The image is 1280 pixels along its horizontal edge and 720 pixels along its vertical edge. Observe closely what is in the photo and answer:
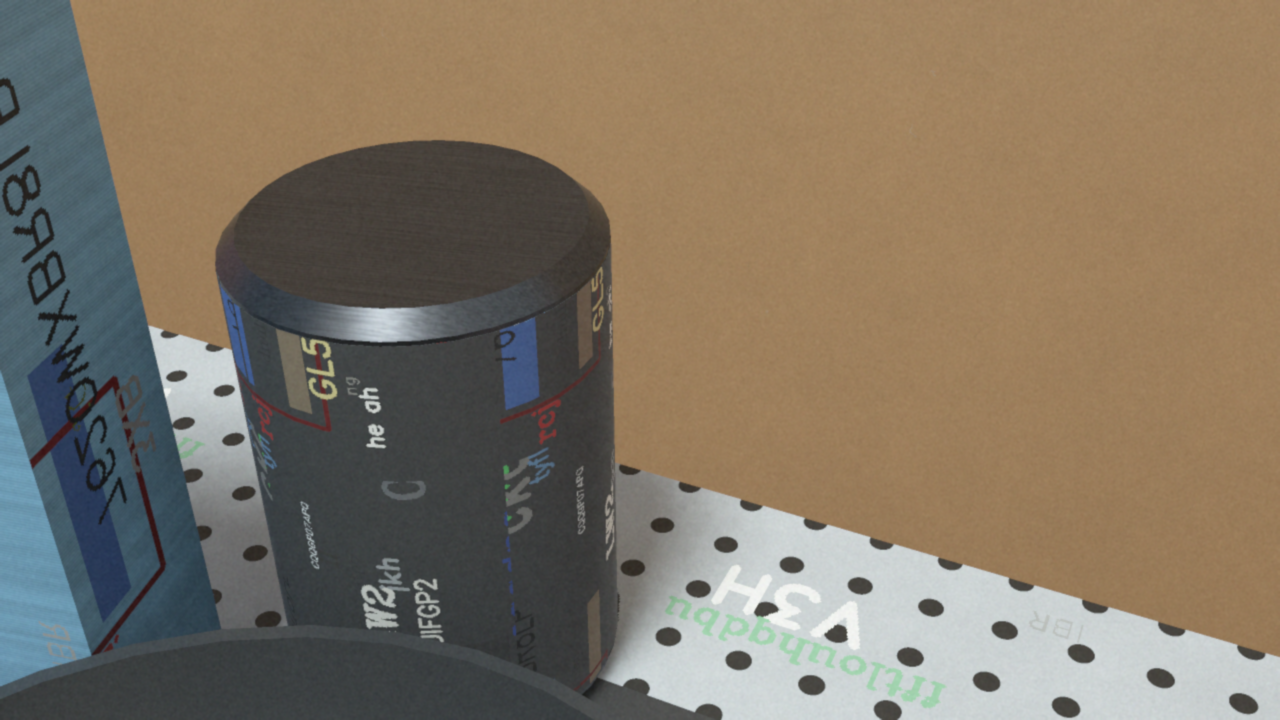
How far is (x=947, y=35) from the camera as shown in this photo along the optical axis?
0.494 m

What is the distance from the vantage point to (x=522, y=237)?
0.834 feet

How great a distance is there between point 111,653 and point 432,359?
0.258ft

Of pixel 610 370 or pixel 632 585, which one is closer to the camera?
pixel 610 370

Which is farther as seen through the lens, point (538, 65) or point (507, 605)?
point (538, 65)

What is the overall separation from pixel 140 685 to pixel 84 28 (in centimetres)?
51.9

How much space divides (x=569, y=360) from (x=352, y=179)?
60 millimetres

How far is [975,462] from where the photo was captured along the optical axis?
1.915 ft

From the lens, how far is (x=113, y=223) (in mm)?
237

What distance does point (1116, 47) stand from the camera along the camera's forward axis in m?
0.470

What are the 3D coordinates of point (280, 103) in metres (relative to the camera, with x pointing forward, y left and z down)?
(0.649, 0.168, -0.120)

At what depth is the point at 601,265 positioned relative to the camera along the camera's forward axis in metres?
0.255

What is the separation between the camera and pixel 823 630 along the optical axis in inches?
12.74

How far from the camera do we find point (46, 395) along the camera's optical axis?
0.740ft

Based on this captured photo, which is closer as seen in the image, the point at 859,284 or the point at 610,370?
the point at 610,370

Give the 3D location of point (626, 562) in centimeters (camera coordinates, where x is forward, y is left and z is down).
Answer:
(34.3, 0.3, 5.0)

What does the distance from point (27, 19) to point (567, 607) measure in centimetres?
14.8

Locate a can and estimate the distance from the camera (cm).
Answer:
(434, 397), 24.0 cm
